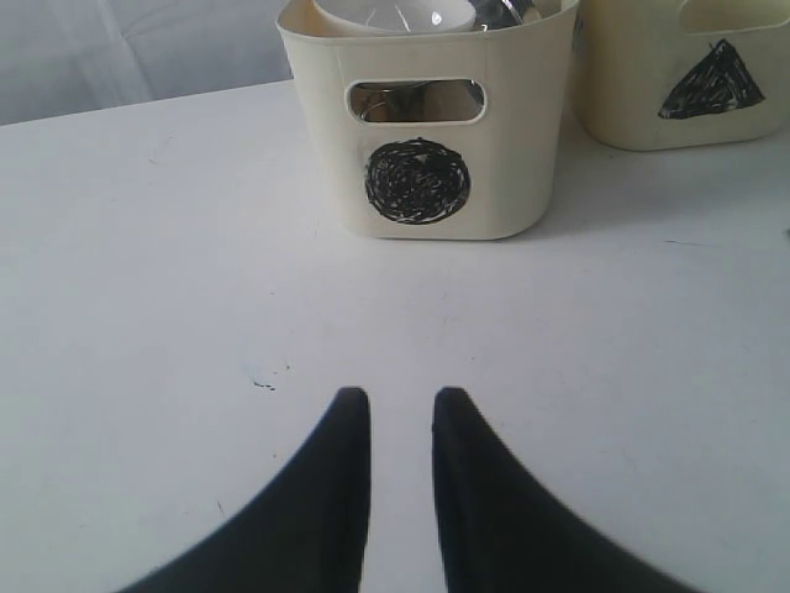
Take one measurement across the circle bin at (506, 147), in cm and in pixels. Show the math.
Actual size ≈ 15.9 cm
Opposite edges: (306, 120), (559, 120)
Size in the image = 559 - 306 = 253 px
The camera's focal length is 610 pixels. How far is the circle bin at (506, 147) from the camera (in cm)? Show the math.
Depth = focal length · actual size / size in the image = 610 · 15.9 / 253 = 38.3 cm
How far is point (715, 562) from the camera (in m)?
0.249
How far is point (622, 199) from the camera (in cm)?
46.4
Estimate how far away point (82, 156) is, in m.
0.626
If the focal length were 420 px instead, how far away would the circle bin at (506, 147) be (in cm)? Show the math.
Depth = focal length · actual size / size in the image = 420 · 15.9 / 253 = 26.4 cm
